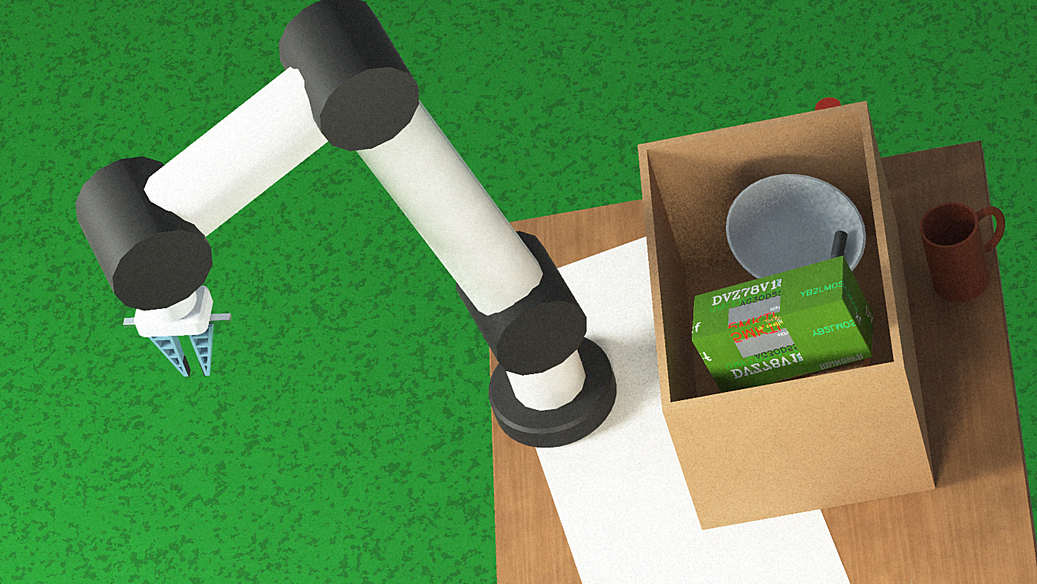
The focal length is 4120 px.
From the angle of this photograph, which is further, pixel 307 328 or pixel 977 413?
pixel 307 328

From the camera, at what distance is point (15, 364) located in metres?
6.187

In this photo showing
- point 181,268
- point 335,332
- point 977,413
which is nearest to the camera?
point 181,268

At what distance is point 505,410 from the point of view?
15.271 ft

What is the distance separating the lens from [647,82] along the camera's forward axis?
20.510ft

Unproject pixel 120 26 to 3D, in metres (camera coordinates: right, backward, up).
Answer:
(-0.637, -6.588, 0.425)

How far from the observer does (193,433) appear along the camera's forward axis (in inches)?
237.11

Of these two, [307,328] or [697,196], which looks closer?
[697,196]

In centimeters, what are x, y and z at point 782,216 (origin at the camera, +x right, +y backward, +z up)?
(29.4, -458.5, 8.4)

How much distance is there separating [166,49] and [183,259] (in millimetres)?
2345

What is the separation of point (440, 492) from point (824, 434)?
151.1cm

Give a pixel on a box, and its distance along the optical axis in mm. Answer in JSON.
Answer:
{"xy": [783, 325], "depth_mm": 4361}

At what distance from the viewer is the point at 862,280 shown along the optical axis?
469.6cm

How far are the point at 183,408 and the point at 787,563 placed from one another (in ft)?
5.800

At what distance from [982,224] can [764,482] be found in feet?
1.499

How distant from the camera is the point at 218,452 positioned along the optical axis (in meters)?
5.990

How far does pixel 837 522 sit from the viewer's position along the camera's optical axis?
14.755ft

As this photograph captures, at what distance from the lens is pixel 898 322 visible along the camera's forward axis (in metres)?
4.375
